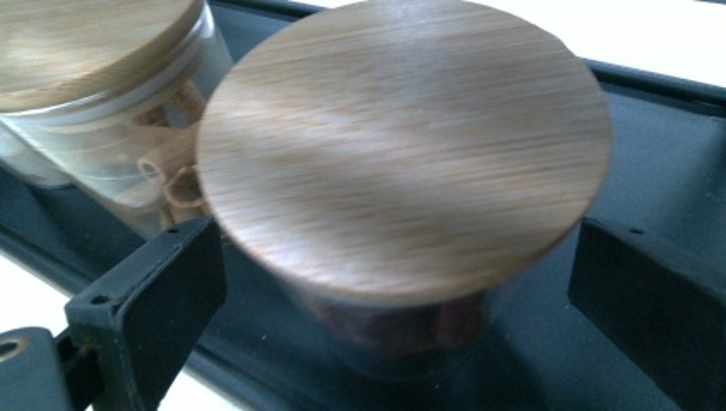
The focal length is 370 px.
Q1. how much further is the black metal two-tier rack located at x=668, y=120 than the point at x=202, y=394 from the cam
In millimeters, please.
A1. ~39 mm

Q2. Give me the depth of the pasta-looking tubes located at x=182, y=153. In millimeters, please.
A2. ~113 mm

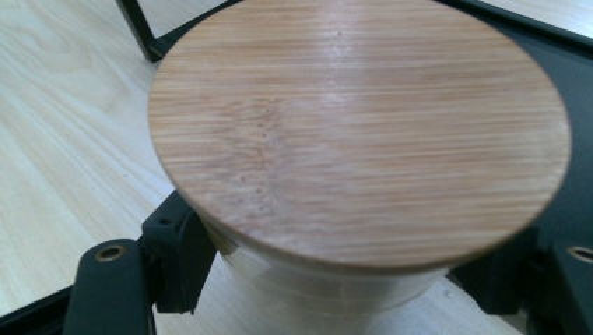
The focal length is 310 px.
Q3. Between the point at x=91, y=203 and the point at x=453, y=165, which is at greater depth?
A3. The point at x=91, y=203

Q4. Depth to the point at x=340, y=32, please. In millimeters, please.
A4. ~65 mm

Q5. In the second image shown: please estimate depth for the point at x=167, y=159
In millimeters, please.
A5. ~48 mm

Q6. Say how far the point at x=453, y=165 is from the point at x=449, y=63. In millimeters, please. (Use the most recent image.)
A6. ~25 mm

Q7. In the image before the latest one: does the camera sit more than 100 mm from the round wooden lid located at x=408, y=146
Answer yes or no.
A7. No

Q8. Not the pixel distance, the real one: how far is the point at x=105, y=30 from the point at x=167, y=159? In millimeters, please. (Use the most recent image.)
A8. ~265 mm

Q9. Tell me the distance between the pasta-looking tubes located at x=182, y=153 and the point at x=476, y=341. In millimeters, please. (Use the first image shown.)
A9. ~110 mm

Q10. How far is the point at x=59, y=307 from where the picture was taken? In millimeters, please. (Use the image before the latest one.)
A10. ~153 mm

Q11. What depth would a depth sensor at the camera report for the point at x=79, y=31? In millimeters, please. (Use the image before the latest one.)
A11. ~90 mm

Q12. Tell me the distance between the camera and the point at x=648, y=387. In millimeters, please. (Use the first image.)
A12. ~113 mm

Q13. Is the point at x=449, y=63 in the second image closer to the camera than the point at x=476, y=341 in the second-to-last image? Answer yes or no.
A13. Yes

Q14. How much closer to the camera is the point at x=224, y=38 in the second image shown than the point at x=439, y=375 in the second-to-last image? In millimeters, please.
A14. 56 mm

